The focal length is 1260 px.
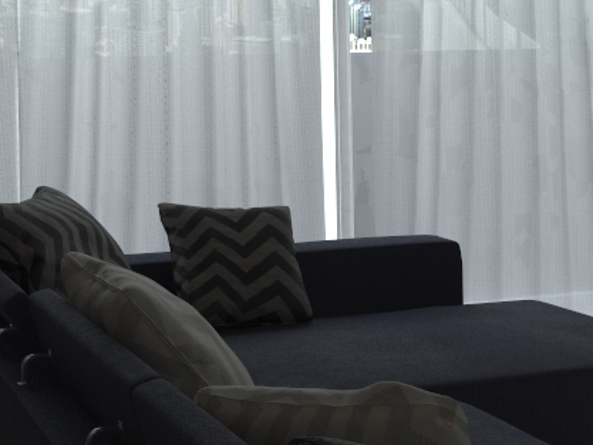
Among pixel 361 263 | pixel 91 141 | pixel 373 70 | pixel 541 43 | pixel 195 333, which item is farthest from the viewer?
pixel 541 43

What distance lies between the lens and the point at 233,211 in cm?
377

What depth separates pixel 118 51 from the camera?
427 cm

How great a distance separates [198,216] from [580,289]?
1.95 meters

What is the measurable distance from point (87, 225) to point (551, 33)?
7.46 feet

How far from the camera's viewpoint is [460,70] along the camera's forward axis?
4720mm

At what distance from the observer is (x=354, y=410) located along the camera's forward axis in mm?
1784

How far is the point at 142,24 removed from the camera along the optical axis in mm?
4267

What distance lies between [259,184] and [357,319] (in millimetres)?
909

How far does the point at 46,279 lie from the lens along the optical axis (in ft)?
10.2

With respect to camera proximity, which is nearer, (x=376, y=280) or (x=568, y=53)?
(x=376, y=280)

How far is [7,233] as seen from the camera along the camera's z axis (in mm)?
3089

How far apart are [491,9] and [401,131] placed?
59 cm

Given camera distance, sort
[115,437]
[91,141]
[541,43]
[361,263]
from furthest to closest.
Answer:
[541,43], [91,141], [361,263], [115,437]

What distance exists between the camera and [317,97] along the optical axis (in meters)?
4.56

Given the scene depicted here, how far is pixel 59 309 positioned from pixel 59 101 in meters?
1.79

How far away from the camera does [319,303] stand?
393 centimetres

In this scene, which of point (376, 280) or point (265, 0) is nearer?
point (376, 280)

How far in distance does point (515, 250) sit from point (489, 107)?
563 millimetres

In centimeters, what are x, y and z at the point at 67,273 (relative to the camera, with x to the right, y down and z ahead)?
(-47, 10, 258)

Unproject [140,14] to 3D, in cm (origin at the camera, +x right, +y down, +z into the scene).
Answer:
(-53, -71, 423)

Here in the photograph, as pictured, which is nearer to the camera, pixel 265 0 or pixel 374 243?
pixel 374 243

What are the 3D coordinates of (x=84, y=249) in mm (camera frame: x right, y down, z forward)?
(-553, 71, 3295)
